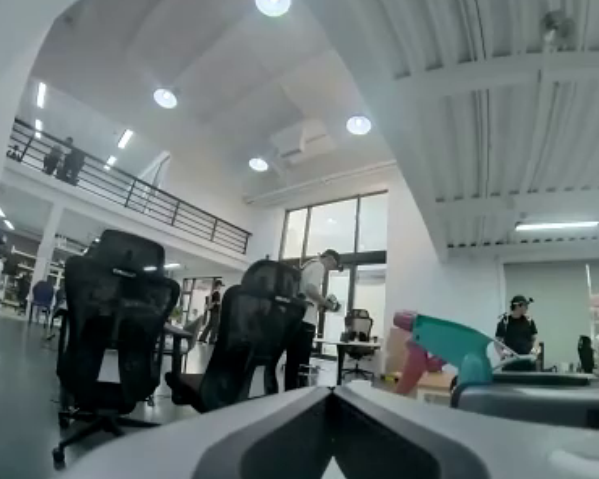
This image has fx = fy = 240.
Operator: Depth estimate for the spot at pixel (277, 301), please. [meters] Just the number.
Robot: 1.15
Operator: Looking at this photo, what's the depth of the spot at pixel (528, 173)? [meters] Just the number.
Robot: 1.96
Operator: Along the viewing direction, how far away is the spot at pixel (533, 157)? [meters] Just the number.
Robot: 1.75
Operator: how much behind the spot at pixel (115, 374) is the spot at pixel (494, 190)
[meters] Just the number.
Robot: 1.53
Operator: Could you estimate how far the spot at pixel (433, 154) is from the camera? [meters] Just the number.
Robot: 2.19
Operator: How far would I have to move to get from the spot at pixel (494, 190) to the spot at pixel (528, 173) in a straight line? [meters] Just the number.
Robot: 0.47
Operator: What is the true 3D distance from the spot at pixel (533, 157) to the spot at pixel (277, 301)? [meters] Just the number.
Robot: 2.71
